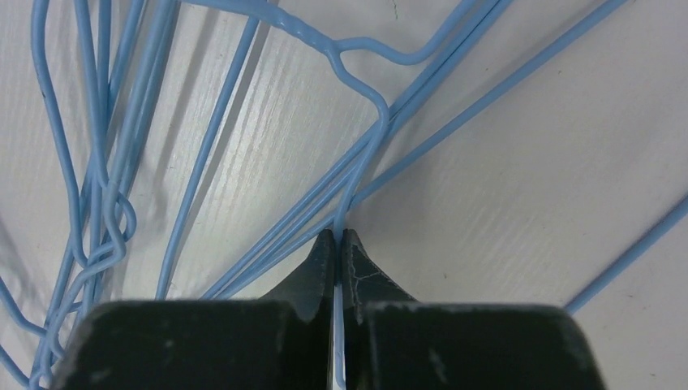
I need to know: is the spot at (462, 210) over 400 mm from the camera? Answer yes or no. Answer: no
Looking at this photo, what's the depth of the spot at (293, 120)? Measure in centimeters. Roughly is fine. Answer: 14 cm
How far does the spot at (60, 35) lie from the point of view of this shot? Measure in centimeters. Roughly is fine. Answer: 13 cm
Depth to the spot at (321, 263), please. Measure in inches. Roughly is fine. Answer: 4 in
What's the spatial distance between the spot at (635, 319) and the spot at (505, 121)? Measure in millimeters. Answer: 110 mm
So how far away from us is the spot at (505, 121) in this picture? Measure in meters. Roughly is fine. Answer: 0.13 m
